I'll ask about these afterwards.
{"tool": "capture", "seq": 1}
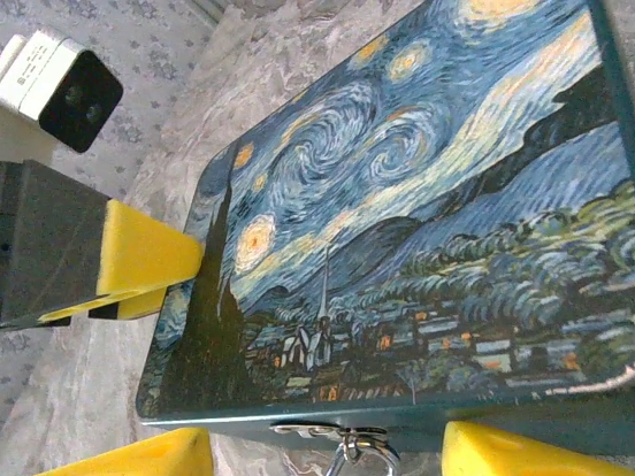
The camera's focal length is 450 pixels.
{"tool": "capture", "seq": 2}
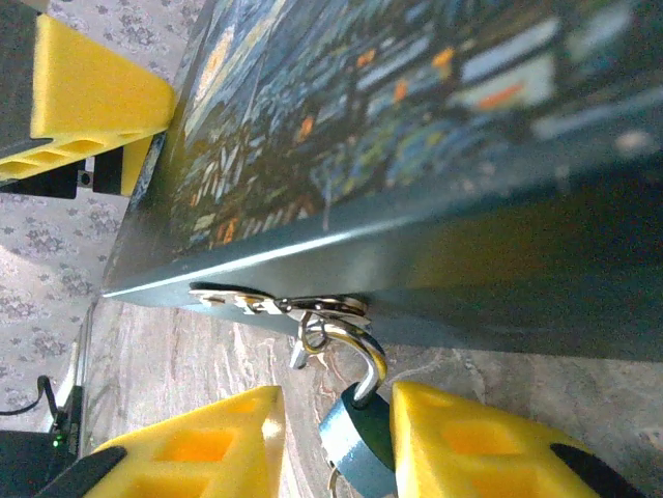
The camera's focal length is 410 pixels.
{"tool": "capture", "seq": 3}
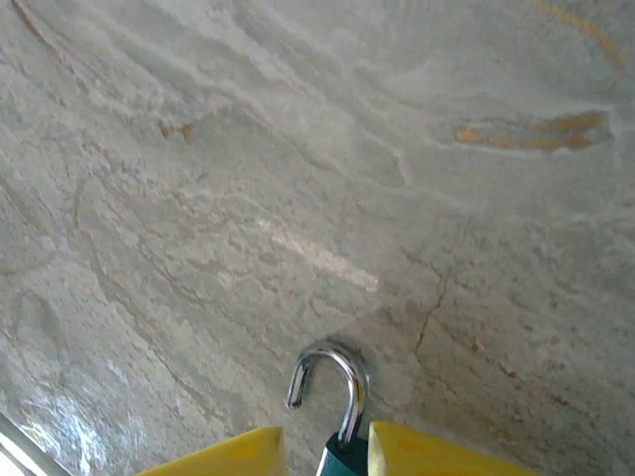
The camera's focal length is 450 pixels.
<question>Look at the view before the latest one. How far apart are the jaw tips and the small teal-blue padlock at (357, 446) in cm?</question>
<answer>1</answer>
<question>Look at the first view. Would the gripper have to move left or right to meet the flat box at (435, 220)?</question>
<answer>right</answer>
